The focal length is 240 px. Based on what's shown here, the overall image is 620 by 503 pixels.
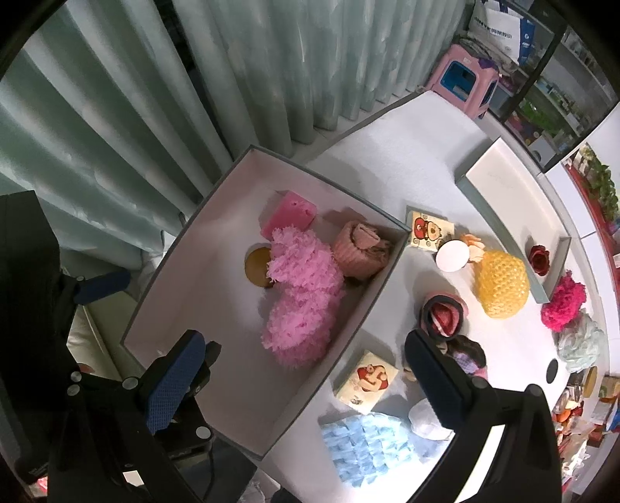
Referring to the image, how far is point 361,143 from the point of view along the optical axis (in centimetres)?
35.9

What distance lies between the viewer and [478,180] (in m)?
0.335

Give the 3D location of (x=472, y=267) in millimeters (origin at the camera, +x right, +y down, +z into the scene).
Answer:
(265, 5, 307)

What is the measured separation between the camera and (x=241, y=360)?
29.1 centimetres

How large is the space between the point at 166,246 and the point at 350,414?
0.965 meters

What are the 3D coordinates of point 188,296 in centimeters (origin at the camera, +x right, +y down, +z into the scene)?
(-16.3, 4.5, 30.8)

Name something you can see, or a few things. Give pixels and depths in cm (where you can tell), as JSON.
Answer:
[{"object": "grey-rimmed white box", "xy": [352, 319]}, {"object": "yellow knit hat", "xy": [502, 282], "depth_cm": 24.0}, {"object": "magenta pom", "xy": [564, 302]}, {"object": "pink sponge", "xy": [288, 213], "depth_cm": 30.6}, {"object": "red-lined roll", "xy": [442, 315], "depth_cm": 24.7}, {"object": "peach knit hat", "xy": [360, 249], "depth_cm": 24.7}]

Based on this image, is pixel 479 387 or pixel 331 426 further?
pixel 331 426

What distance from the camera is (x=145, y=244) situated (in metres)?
0.797

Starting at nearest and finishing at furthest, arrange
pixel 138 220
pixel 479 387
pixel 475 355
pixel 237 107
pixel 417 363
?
1. pixel 479 387
2. pixel 417 363
3. pixel 475 355
4. pixel 237 107
5. pixel 138 220

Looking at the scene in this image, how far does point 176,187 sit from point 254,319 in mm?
664

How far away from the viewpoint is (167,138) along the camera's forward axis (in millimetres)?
512

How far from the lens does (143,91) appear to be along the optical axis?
34.5 cm

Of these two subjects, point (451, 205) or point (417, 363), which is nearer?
point (417, 363)

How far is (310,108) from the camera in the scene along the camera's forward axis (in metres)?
0.794

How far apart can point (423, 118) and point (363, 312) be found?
419 millimetres

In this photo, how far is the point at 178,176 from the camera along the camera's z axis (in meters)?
0.717

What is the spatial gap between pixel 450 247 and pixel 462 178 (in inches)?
5.34
